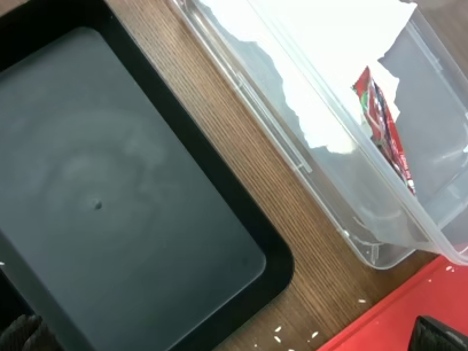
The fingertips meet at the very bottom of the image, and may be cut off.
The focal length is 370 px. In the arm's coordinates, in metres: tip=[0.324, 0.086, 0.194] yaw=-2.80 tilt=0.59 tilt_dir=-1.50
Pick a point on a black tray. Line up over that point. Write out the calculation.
Black tray: at (46, 164)
Going straight down, the gripper lands at: (184, 274)
Offset right in the image ≈ -0.107 m
Offset up in the image ≈ 0.082 m
Image right, in the arm's axes = (cos(yaw), sin(yaw)) = (cos(-2.80), sin(-2.80)) = (-0.942, -0.335)
Image up, in the arm's axes = (-sin(yaw), cos(yaw)) = (0.335, -0.942)
Move = offset right × image right + offset up × image up = -0.107 × (-0.942, -0.335) + 0.082 × (0.335, -0.942) = (0.128, -0.041) m
New position = tip + move = (0.324, 0.086) + (0.128, -0.041) = (0.452, 0.045) m
Length of the move = √(0.128² + (-0.041)²) = 0.134 m
Lined up already (within 0.02 m)? 0.134 ≥ 0.02, so no
